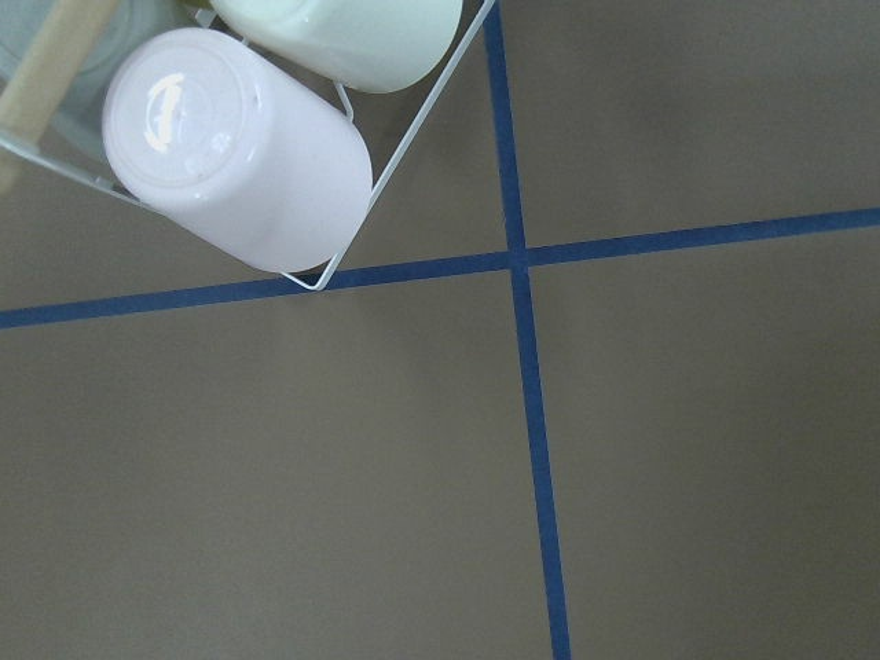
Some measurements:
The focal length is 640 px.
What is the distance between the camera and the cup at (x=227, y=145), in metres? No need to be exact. The depth is 0.20 m.
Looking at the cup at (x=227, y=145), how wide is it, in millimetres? Probably around 62 mm.
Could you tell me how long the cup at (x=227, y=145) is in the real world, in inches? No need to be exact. Around 4 in long.
